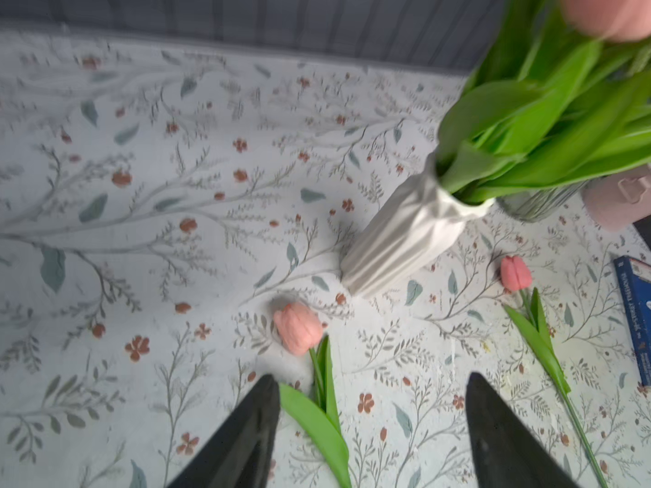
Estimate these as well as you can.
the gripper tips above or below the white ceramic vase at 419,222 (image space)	Below.
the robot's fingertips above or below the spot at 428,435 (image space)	Above.
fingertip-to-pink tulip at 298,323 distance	0.18 m.
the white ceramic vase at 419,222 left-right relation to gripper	Right.
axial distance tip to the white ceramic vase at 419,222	0.12 m.
